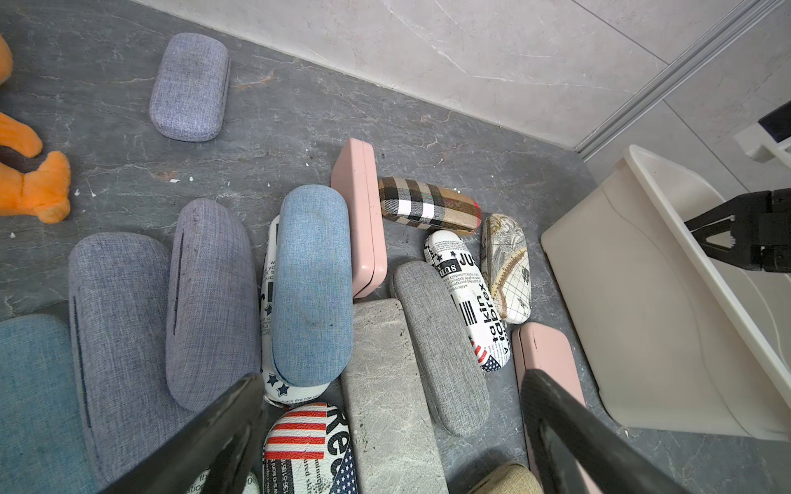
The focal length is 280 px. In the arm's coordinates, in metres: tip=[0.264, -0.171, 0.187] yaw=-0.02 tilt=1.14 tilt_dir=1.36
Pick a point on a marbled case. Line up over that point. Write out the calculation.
Marbled case: at (385, 385)
Where the gripper would land: (317, 424)
Gap right in the picture ≈ 0.052 m
Gap up in the picture ≈ 0.027 m
Picture right, in the arm's axes = (cos(yaw), sin(yaw)) = (cos(-0.02), sin(-0.02)) = (1.000, -0.020)
Picture up, in the arm's axes = (-sin(yaw), cos(yaw)) = (0.020, 1.000)
Move = gap right * picture right + gap up * picture up = 0.052 * (1.000, -0.020) + 0.027 * (0.020, 1.000) = (0.053, 0.026) m
New position = tip + move = (0.264, -0.171) + (0.053, 0.026) = (0.317, -0.145) m
Distance to move = sqrt(0.053^2 + 0.026^2) = 0.059 m
Lined up already (within 0.02 m)? 0.059 >= 0.02, so no
